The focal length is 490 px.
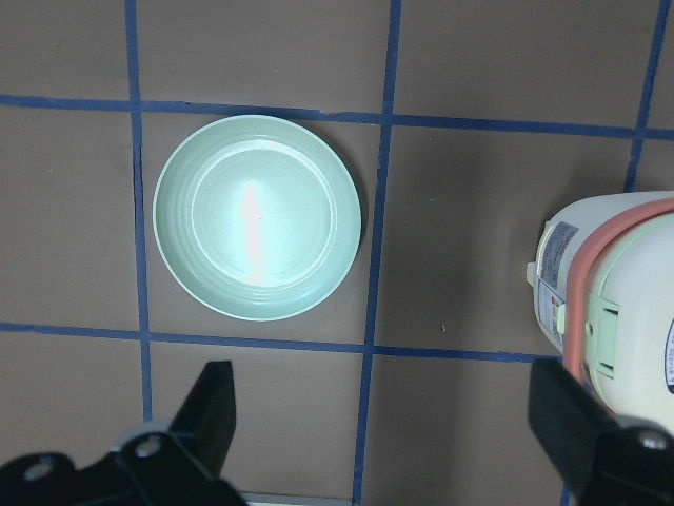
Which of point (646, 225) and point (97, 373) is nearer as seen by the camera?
point (646, 225)

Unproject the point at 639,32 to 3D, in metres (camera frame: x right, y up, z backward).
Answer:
(0.279, 0.206, -0.454)

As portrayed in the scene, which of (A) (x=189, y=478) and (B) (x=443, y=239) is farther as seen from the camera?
(B) (x=443, y=239)

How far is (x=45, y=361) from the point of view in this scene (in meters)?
0.52

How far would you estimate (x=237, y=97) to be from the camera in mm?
471

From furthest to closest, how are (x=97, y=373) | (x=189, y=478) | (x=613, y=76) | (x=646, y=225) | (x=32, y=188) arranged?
(x=97, y=373) > (x=32, y=188) > (x=613, y=76) > (x=646, y=225) > (x=189, y=478)

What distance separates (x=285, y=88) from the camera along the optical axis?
0.47 m

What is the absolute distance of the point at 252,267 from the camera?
0.50 meters

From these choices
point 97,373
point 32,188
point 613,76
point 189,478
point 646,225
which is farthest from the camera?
point 97,373

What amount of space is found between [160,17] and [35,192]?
215 millimetres

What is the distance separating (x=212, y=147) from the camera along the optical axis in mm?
474

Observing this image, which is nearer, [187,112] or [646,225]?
[646,225]

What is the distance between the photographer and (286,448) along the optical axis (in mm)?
533

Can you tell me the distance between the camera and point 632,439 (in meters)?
0.10

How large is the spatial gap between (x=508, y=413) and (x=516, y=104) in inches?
12.55

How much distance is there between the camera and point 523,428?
1.716 feet

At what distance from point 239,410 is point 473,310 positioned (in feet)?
0.89

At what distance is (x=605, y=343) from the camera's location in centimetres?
32.3

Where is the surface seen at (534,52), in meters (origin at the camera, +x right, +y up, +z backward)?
(0.182, 0.188, -0.459)

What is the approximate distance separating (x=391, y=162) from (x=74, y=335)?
1.243ft

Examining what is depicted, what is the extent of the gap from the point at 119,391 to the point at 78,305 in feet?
0.34

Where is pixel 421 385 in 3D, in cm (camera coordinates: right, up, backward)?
(8.5, -14.1, -51.7)

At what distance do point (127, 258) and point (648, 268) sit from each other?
457 millimetres
